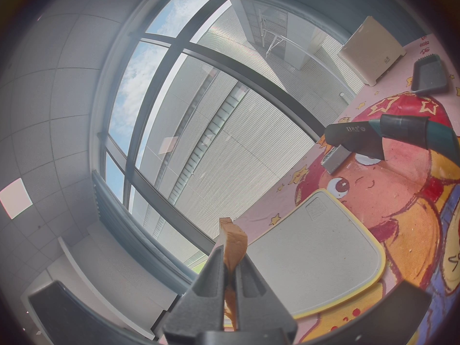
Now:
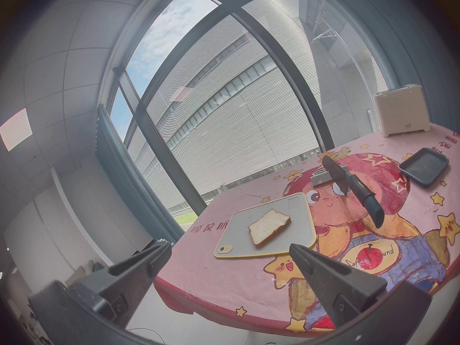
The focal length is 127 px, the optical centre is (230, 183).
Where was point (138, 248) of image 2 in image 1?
[164, 307]
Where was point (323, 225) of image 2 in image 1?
[383, 221]
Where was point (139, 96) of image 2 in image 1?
[126, 155]
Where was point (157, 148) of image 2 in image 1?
[156, 203]
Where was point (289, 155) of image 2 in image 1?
[290, 165]
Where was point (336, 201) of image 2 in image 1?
[377, 173]
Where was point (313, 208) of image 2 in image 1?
[349, 201]
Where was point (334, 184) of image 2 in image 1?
[356, 156]
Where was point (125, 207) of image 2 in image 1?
[139, 269]
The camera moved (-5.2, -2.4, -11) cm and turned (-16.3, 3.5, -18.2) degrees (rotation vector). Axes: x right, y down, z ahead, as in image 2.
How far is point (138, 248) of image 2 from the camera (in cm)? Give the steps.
Match in image 1: (164, 307)
Lens distortion: too large to triangulate
Estimated depth ≈ 209.1 cm
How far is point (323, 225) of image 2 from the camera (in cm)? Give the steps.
Match in image 1: (383, 221)
Lens distortion: too large to triangulate
Estimated depth ≈ 20.1 cm
